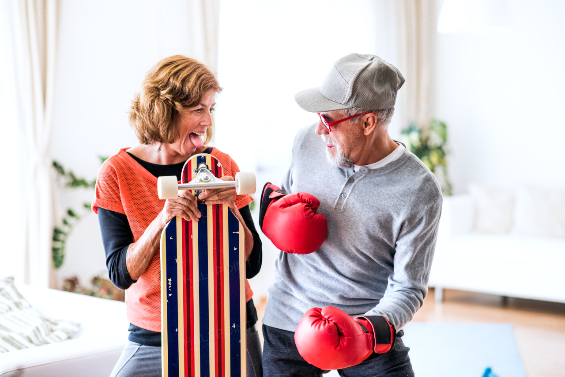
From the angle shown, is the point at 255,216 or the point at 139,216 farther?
the point at 255,216

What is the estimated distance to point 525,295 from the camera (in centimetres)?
356

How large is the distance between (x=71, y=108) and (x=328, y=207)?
2.31m

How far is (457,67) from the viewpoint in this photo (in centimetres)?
500

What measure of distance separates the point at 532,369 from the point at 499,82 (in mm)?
2893

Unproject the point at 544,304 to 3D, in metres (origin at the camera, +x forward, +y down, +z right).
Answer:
(3.79, 0.88, 1.99)

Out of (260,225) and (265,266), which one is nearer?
(260,225)

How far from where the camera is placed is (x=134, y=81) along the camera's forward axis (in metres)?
3.39

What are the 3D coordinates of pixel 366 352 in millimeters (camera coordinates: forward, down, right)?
(1186, 390, 200)

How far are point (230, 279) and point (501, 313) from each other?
9.77 ft

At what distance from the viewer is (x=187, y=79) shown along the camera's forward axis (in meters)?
1.29

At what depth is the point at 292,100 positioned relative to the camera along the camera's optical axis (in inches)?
157

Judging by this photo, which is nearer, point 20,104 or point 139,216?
point 139,216

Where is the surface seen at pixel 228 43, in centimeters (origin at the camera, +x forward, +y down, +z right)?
(354, -102, -38)

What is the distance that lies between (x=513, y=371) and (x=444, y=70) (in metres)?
3.25

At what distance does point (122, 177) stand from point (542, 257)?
3.18m

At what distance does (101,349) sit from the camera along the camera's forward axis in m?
1.70

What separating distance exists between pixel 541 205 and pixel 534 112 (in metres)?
1.04

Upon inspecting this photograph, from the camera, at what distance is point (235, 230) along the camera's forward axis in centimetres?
129

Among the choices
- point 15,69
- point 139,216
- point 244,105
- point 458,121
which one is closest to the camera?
point 139,216

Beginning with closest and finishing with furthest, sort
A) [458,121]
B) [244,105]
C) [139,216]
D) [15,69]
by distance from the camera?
[139,216] < [15,69] < [244,105] < [458,121]

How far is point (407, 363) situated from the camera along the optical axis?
1427 mm

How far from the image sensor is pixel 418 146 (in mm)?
4516
